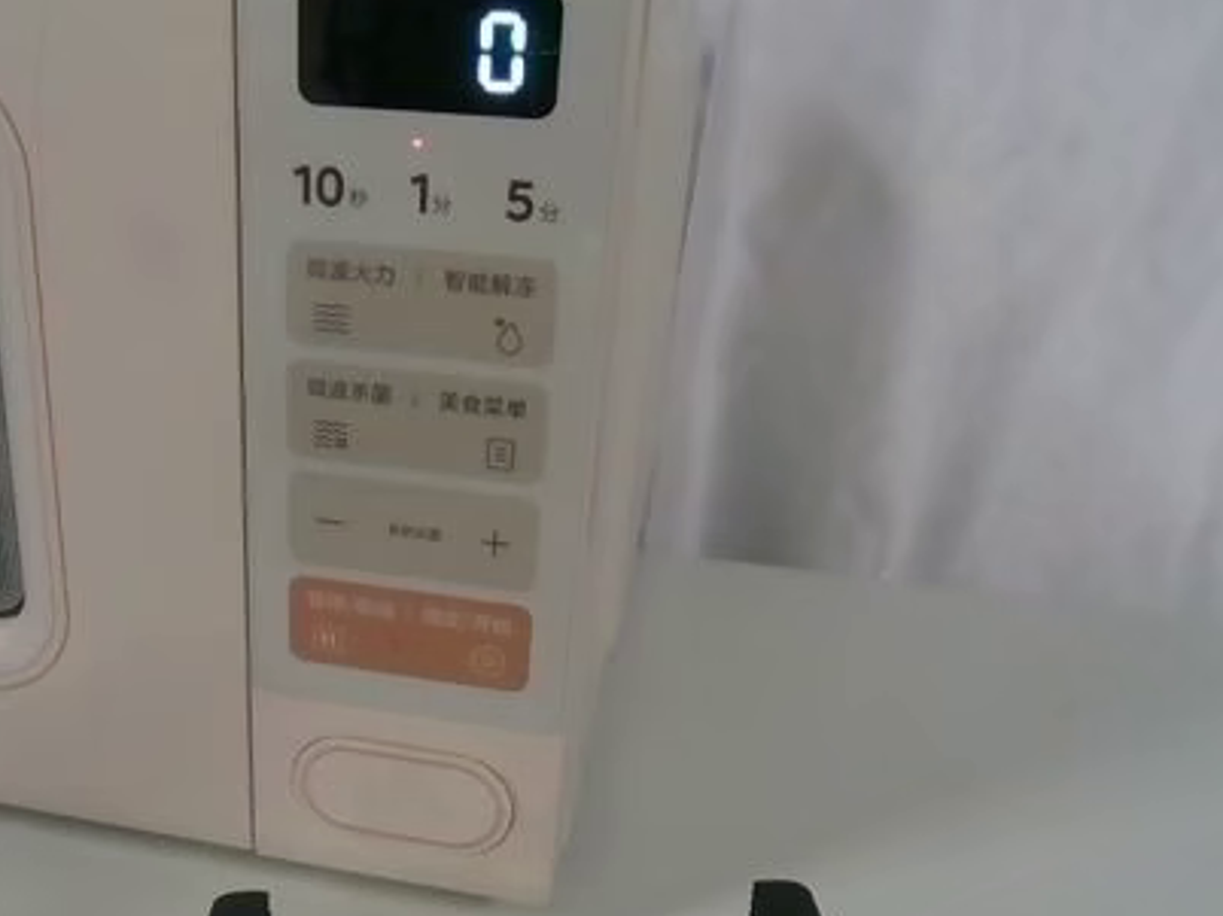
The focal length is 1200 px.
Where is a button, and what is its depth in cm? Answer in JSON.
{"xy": [403, 795], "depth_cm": 30.4}
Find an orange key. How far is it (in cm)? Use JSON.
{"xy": [412, 637], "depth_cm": 28.5}
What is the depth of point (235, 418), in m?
0.273
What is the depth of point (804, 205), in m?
0.568
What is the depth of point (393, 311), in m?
0.255
